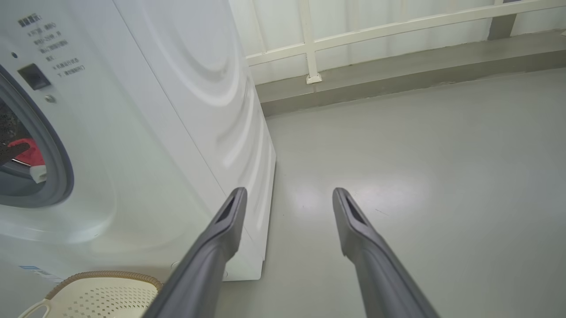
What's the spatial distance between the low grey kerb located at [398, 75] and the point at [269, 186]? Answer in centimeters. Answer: Approx. 72.5 cm
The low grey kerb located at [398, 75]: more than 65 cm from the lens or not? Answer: Yes
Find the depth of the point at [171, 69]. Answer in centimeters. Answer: Approx. 25.3 cm
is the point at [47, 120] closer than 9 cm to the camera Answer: No
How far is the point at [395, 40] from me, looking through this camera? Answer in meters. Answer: Approx. 1.031 m
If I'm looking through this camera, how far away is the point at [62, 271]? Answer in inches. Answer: Approx. 18.6 in
